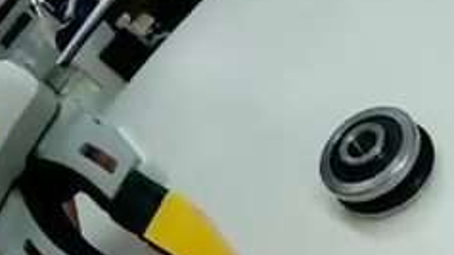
- How far is the small round metal wheel at (378, 160) from where the picture was taken, in millimetres?
- 142 mm, roughly.
- Give your best guess for how wide the small round metal wheel at (378, 160) is. (Unit: millimetres)
- About 40 mm.
